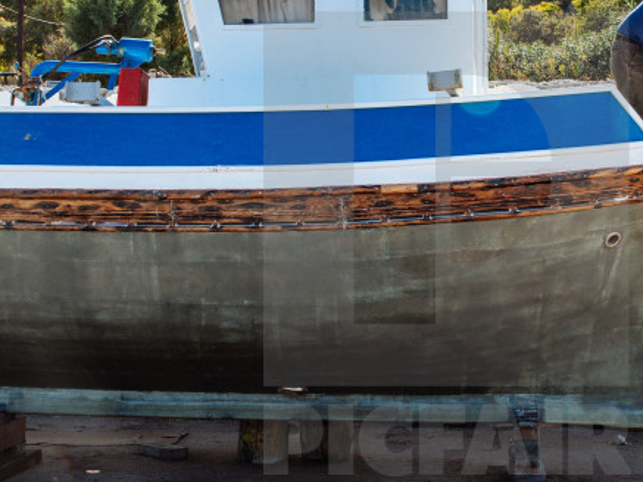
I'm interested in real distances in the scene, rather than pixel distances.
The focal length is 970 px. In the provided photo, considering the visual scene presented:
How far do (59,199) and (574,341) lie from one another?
8.15ft

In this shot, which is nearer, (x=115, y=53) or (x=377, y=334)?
(x=377, y=334)

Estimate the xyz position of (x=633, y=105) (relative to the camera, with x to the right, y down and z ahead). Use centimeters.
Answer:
(168, -73, 506)

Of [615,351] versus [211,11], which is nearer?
[615,351]

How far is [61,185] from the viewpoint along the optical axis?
470cm

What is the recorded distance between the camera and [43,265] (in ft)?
15.6

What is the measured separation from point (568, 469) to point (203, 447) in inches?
88.8

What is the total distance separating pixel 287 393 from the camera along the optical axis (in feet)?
16.0

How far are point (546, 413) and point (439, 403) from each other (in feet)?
1.69

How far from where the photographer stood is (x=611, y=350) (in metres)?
4.55

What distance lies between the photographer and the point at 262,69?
5.49 m

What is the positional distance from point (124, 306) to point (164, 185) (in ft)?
1.96

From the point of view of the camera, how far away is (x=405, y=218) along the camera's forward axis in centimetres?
438

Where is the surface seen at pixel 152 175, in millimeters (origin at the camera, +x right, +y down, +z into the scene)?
(-769, -310, 4629)

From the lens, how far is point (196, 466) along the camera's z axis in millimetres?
5781

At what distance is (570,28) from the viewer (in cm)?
3490

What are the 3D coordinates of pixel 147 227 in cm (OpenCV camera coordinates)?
(-78, -7, 460)

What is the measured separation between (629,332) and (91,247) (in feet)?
8.34

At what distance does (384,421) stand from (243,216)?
1.20 meters

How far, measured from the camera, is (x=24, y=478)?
544 cm
